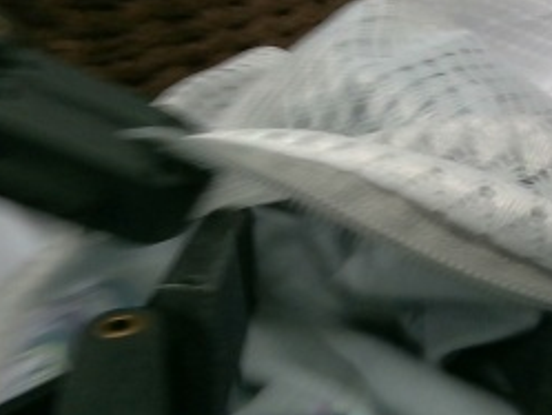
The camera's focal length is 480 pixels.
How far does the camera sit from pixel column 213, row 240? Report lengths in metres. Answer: 0.079 metres
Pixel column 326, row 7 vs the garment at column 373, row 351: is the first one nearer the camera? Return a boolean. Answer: false
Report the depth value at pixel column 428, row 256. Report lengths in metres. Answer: 0.073 metres
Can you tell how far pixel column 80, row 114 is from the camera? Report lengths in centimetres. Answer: 7.9 centimetres
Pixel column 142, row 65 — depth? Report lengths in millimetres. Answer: 185 millimetres
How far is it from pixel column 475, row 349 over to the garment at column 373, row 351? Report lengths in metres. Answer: 0.019 metres
